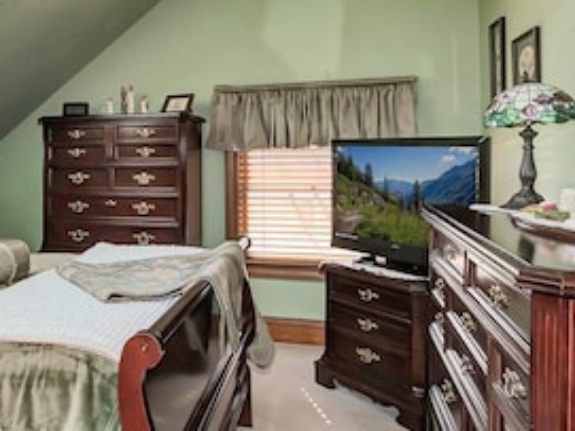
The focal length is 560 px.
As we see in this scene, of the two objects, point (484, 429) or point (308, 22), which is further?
point (308, 22)

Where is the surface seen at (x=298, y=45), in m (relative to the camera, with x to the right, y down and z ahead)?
(0.06, -1.25, 4.11)

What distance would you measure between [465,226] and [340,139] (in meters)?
2.10

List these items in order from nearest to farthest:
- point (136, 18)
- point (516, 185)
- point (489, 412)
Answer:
point (489, 412) < point (516, 185) < point (136, 18)

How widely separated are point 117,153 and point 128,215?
435mm

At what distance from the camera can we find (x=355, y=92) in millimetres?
4067

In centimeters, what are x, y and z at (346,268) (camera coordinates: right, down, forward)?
(28, 27, 342)

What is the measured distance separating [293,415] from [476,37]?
2694mm

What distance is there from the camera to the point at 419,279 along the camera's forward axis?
320 cm

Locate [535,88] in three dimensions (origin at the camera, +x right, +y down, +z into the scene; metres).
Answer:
(0.83, -0.47, 2.23)

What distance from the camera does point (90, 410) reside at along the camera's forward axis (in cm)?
138

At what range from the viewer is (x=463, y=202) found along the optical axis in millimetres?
3361

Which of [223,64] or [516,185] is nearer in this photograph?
[516,185]

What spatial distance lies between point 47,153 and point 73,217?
1.65ft

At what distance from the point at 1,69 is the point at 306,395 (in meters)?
2.72

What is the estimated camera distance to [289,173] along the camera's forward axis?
430cm

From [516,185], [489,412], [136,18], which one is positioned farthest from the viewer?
[136,18]

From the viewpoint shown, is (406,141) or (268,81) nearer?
(406,141)

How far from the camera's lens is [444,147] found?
3.37 metres

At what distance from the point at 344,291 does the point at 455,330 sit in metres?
1.46

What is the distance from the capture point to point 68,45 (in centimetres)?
361

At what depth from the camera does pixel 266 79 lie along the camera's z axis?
4143 millimetres

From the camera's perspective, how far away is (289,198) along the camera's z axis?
434 cm
